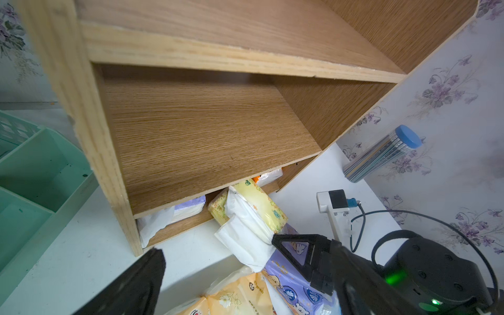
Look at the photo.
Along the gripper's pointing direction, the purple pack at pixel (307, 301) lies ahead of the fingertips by 8 centimetres.
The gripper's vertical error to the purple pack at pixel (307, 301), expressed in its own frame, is 22 centimetres down.
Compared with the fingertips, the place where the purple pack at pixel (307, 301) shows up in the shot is lower.
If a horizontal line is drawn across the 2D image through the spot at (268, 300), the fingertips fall above it.
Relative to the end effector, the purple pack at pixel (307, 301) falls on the right.
